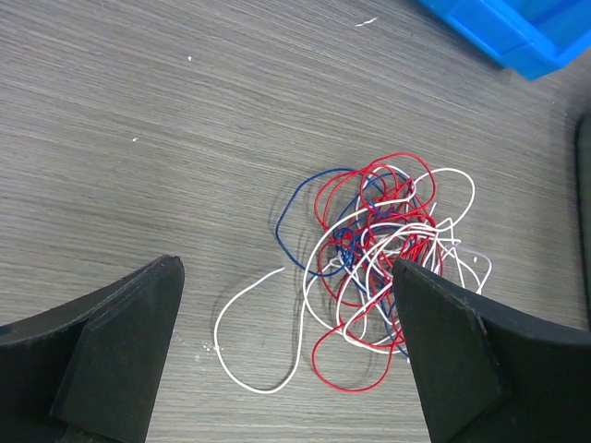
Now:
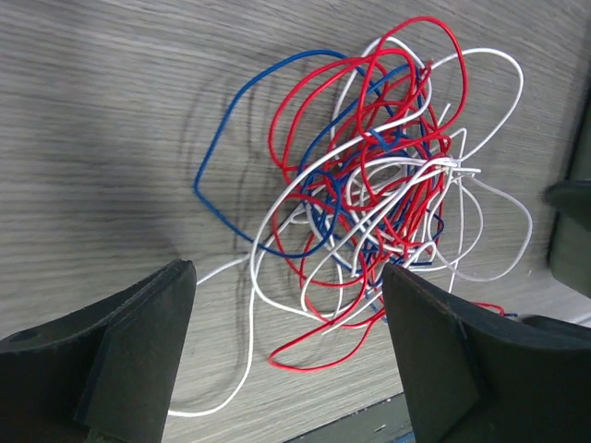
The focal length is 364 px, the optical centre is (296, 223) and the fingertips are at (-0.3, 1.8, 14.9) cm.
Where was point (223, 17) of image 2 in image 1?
[296, 154]
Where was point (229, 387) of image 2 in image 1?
[283, 381]
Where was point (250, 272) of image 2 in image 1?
[303, 291]
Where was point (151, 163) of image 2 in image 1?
[256, 218]
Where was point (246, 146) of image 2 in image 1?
[305, 216]
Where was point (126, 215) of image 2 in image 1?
[241, 243]
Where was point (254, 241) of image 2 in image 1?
[305, 268]
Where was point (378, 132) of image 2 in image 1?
[377, 206]
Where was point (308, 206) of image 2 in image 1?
[340, 250]
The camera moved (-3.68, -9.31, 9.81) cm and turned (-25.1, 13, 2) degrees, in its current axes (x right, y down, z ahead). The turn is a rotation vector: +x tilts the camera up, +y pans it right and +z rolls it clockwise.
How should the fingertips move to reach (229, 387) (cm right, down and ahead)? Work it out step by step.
In image 1: (283, 381)
Lens distortion: small
With the camera's turn undone = (283, 381) rotated by (25.1, -13, -2) degrees = (204, 216)
Disparity in y = 216 − 387 = -171 px
Pixels from centre = 216 − 223 = -7 px
Depth = (focal length × move down − pixels from centre × move ahead) / disparity = (364 × (-9.31) − (-7) × 9.81) / (-171) = (-3388.84 − (-68.67)) / (-171) = -3320.17 / (-171) = 19.4 cm
Right of the camera = (x − centre x) × depth / focal length = (229 − 296) × 19.4 / 364 = -3.6 cm
Down from the camera = (y − centre y) × depth / focal length = (387 − 223) × 19.4 / 364 = 8.7 cm
Offset = (right, down, depth) − fingertips = (-3.6, 8.7, 19.4) − (-0.3, 1.8, 14.9) = (-3.3, 6.9, 4.5) cm
Is that point where the fingertips would close? no
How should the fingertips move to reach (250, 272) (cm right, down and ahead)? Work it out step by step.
In image 1: (303, 291)
Lens distortion: small
With the camera's turn undone = (303, 291) rotated by (25.1, -13, -2) degrees = (217, 129)
Disparity in y = 129 − 272 = -143 px
Pixels from centre = 129 − 223 = -94 px
Depth = (focal length × move down − pixels from centre × move ahead) / disparity = (364 × (-9.31) − (-94) × 9.81) / (-143) = (-3388.84 − (-922.14)) / (-143) = -2466.7 / (-143) = 17.2 cm
Right of the camera = (x − centre x) × depth / focal length = (250 − 296) × 17.2 / 364 = -2.2 cm
Down from the camera = (y − centre y) × depth / focal length = (272 − 223) × 17.2 / 364 = 2.3 cm
Offset = (right, down, depth) − fingertips = (-2.2, 2.3, 17.2) − (-0.3, 1.8, 14.9) = (-1.9, 0.5, 2.3) cm
Is that point where the fingertips would close? no
